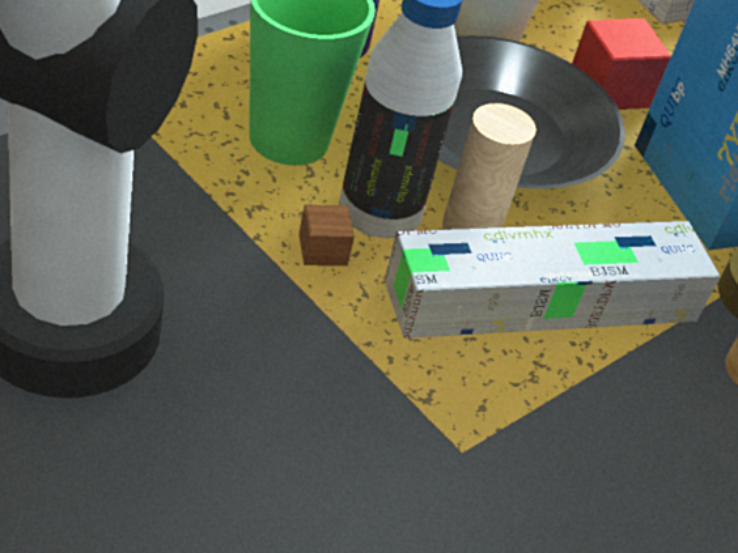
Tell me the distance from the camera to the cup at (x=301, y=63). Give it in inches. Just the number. 28.2
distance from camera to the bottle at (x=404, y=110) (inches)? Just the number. 26.9
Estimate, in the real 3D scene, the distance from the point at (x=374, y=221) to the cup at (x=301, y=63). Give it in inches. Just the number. 3.9
